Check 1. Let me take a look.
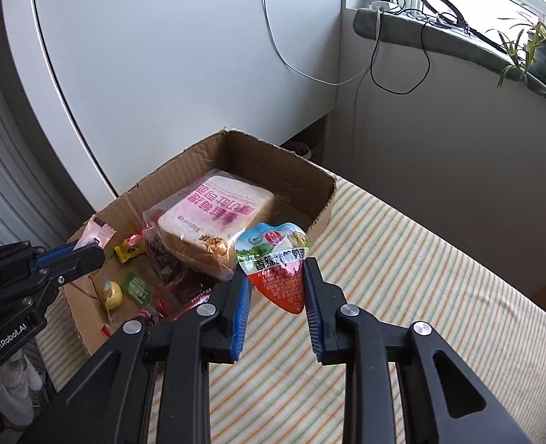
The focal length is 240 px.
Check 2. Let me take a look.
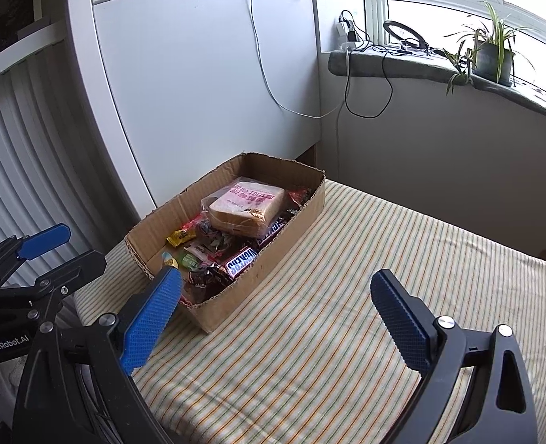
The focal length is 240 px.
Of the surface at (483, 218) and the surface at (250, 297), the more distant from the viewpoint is the surface at (483, 218).
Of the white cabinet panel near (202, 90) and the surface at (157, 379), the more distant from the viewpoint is the white cabinet panel near (202, 90).
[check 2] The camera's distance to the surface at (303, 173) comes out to 36.4 centimeters.
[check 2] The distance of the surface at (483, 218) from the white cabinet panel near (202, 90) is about 85.3 centimeters.
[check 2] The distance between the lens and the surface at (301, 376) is 20.4 centimeters.
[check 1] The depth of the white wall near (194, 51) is 27.5 centimeters.
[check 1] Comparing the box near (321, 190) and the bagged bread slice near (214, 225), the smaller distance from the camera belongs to the bagged bread slice.
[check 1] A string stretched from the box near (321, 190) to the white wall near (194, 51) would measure 26.8 centimeters.
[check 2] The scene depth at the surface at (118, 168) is 32.5 centimeters.
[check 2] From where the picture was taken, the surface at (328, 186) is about 41.4 centimeters away.
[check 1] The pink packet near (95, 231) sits 13.7 centimeters from the camera.
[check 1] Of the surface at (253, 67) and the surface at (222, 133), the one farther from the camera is the surface at (253, 67).
